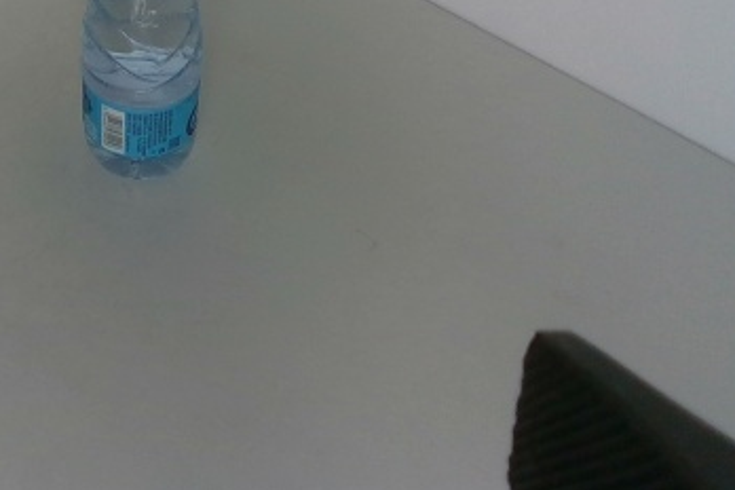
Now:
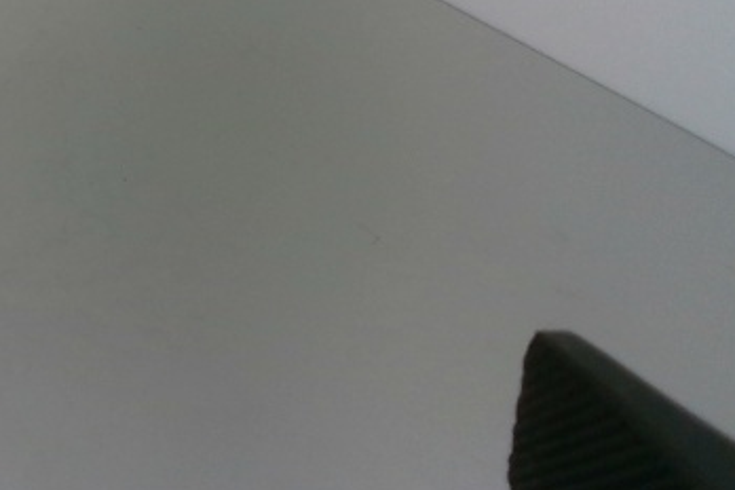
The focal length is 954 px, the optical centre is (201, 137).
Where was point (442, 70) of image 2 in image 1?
[440, 75]
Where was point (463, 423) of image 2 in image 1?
[462, 427]
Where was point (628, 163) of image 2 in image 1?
[626, 168]
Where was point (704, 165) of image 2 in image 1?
[702, 170]
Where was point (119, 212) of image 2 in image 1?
[117, 216]
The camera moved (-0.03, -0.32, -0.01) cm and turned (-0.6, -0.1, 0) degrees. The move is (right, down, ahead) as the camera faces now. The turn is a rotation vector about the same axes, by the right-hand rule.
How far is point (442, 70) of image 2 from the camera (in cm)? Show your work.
Match in image 1: (440, 75)
Lens distortion: small
With the camera's turn undone = (440, 75) rotated by (0.6, 0.1, 0) degrees = (442, 65)
Disparity in y = 65 - 70 = -5 px, too small to triangulate
Depth ~ 63.0 cm
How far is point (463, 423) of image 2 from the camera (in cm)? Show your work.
Match in image 1: (462, 427)
Lens distortion: small
With the camera's turn undone = (462, 427) rotated by (0.6, 0.1, 0) degrees = (463, 416)
Disparity in y = 416 - 423 = -7 px, too small to triangulate
Depth ~ 45.8 cm
